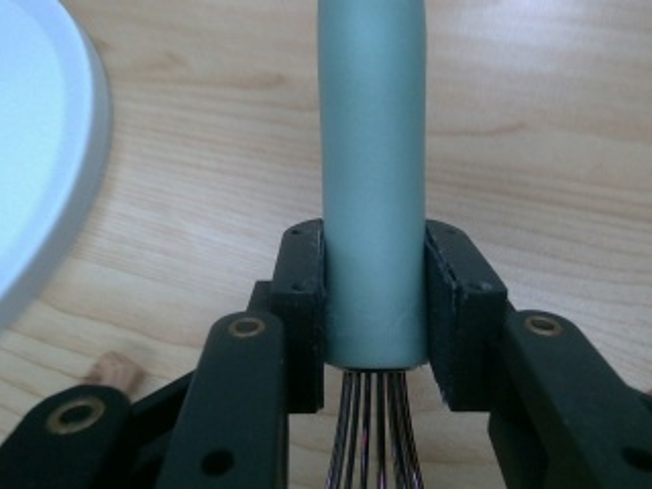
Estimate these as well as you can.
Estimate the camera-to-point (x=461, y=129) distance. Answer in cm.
17.0
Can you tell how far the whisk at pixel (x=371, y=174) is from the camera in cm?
9.0
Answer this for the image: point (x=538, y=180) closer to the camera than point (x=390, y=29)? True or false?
False.
